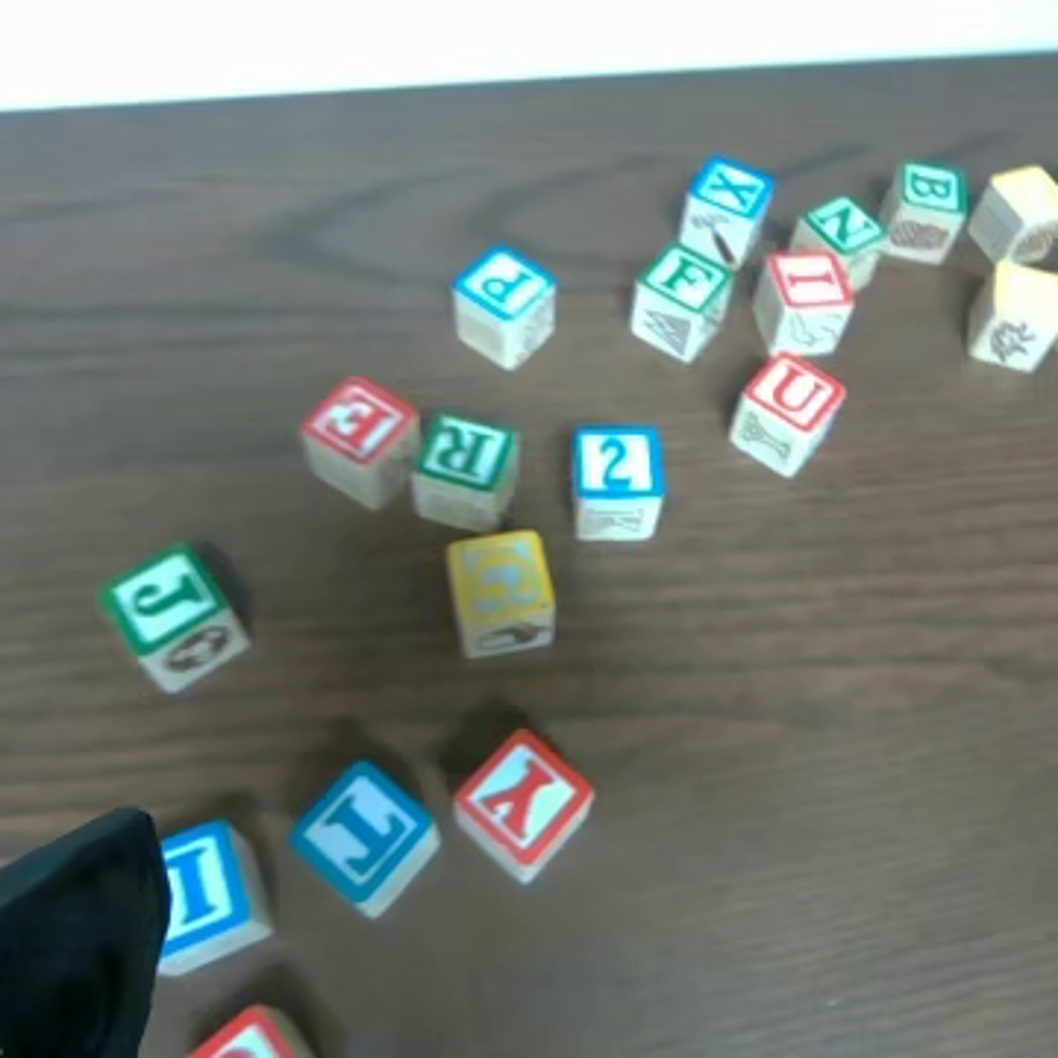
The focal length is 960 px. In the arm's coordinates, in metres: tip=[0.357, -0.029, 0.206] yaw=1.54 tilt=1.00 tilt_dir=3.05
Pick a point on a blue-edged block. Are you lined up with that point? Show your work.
Blue-edged block: pixel (362, 839)
Spot straight below the gripper: (533, 1020)
Gap right in the picture ~ -0.051 m
Gap up in the picture ~ 0.043 m
Picture right, in the arm's axes = (cos(yaw), sin(yaw)) = (cos(1.54), sin(1.54)) = (0.031, 1.000)
Picture up, in the arm's axes = (-sin(yaw), cos(yaw)) = (-1.000, 0.031)
Move = gap right * picture right + gap up * picture up = -0.051 * (0.031, 1.000) + 0.043 * (-1.000, 0.031) = (-0.045, -0.050) m
Target = tip + move = (0.357, -0.029) + (-0.045, -0.050) = (0.312, -0.079) m
Distance to move = sqrt((-0.045)**2 + (-0.050)**2) = 0.067 m
Lined up (within 0.02 m)? 0.067 >= 0.02, so no
